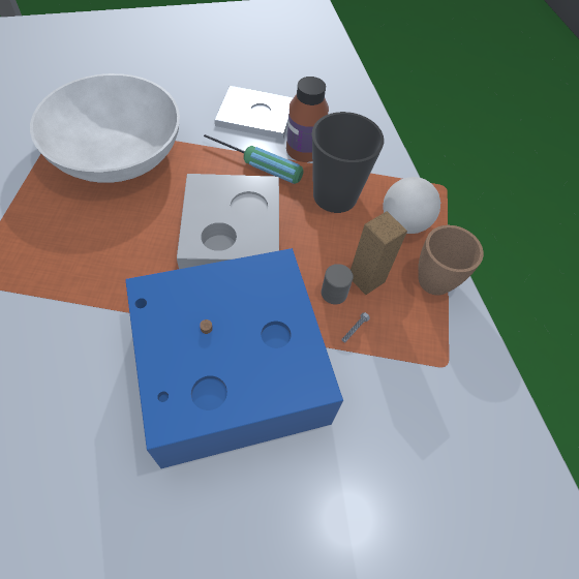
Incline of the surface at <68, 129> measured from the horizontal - 43°
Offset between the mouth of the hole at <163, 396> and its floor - 6 mm
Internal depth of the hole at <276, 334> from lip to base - 6 mm
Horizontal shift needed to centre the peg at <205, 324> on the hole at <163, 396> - 62 mm
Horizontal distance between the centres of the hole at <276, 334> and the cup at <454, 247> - 190 mm
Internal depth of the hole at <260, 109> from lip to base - 3 mm
